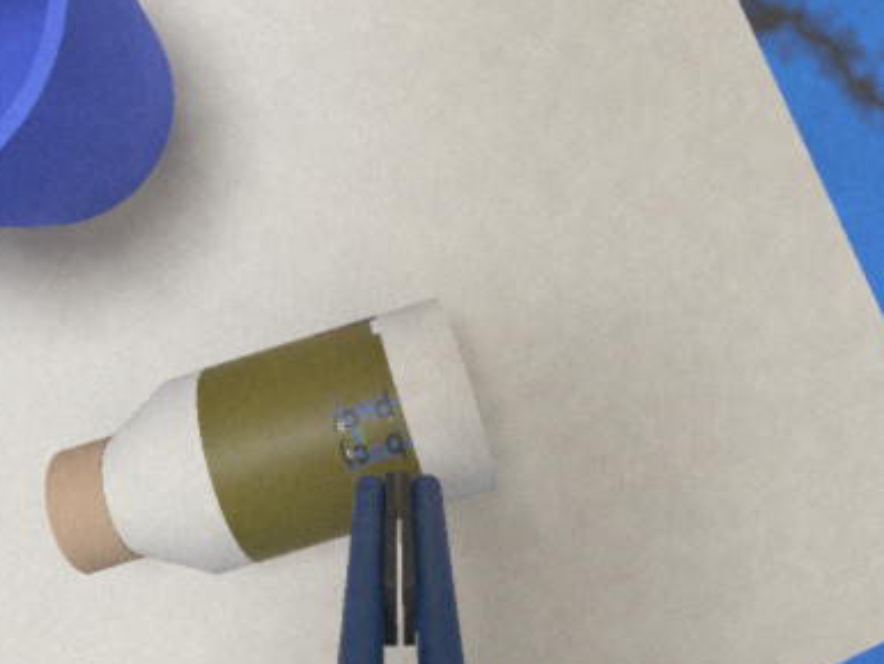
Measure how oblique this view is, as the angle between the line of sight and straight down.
~6°
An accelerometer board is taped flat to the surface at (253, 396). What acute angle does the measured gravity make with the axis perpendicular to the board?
~41°
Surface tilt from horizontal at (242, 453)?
~13°
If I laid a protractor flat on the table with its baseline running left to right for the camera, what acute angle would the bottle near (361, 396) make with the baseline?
~17°
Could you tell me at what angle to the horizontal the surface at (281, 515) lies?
~26°
